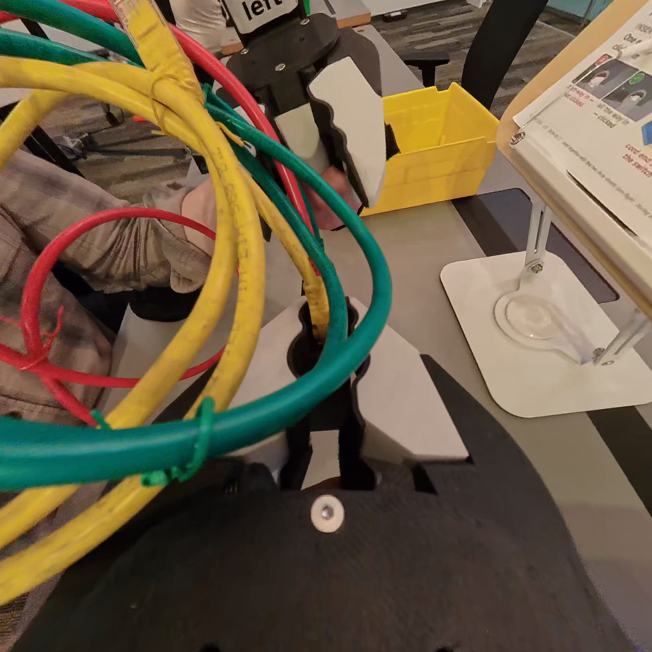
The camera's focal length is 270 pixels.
Distance (point (7, 40), point (561, 610)) (mm)	171
Distance (point (391, 146), point (142, 318)) (mm)	440
Distance (point (522, 444), point (566, 364)) (mm)	109
point (142, 318) depth value (mm)	429
point (561, 610) depth from viewpoint (mm)	40
depth reading for point (522, 444) (mm)	275
point (566, 364) distance to camera (mm)	306
